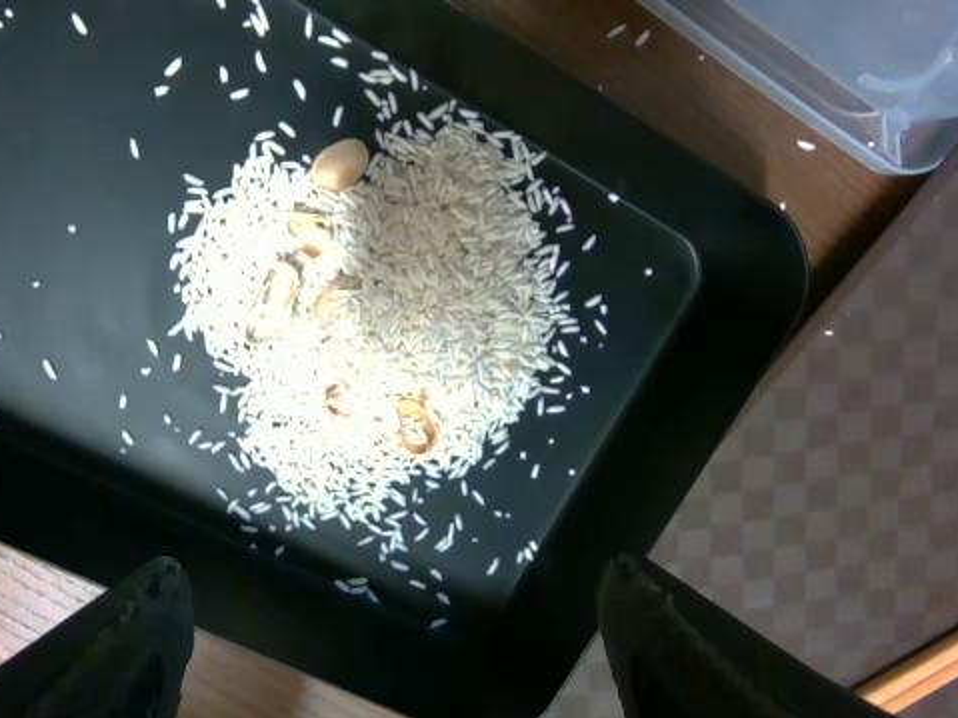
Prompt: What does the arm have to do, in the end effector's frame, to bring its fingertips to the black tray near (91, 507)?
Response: 9.7 centimeters left, 6.4 centimeters down, 9.8 centimeters forward

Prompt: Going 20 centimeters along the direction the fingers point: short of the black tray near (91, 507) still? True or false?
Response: false

